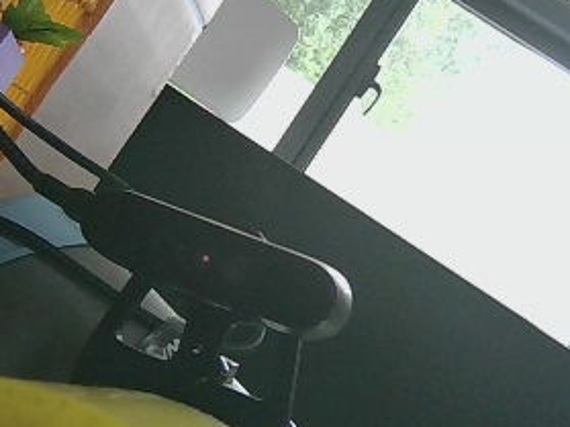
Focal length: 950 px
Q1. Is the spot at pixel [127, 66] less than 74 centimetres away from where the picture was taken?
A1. no

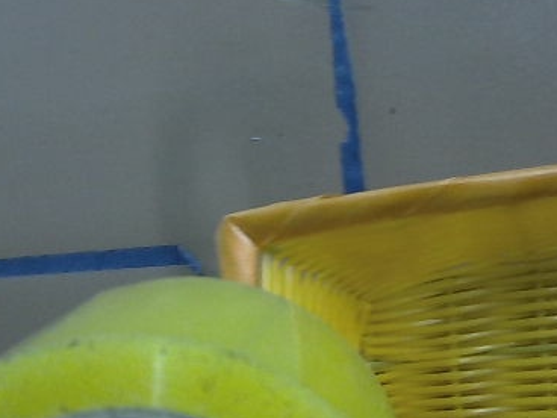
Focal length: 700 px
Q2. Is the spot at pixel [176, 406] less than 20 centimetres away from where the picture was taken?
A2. yes

